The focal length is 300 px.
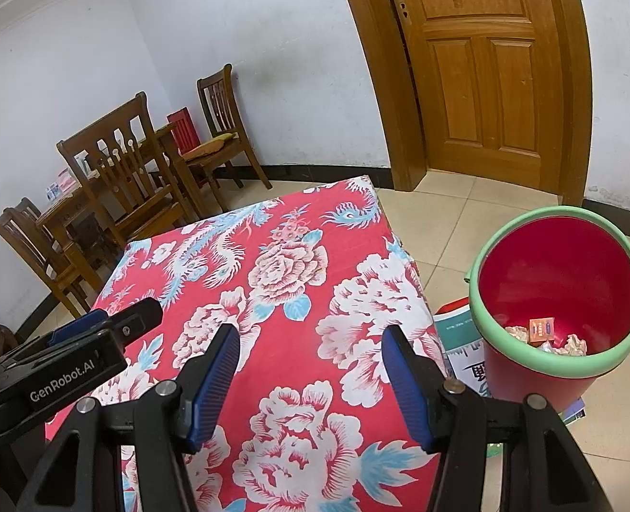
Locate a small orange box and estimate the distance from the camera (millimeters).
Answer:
(541, 328), 387 millimeters

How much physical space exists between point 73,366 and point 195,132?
2.450 meters

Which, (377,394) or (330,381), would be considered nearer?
(377,394)

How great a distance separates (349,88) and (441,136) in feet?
1.821

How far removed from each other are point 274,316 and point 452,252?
3.123ft

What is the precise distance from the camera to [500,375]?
0.958 feet

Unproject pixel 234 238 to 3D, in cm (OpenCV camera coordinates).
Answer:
(-13.5, -2.9, 48.5)

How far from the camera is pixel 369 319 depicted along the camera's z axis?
0.281 m

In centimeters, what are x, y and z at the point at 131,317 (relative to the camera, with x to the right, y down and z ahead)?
(-10.3, 3.5, 14.0)

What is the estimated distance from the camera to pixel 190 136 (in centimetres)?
212.2

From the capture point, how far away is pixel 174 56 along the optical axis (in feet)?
5.901

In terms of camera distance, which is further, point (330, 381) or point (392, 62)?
point (392, 62)

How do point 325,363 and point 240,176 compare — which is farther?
point 240,176

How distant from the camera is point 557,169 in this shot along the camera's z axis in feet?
3.337

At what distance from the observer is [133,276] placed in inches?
19.74

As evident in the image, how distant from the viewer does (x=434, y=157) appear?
1.505 meters

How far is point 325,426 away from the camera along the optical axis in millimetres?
209

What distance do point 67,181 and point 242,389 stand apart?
191.5 cm
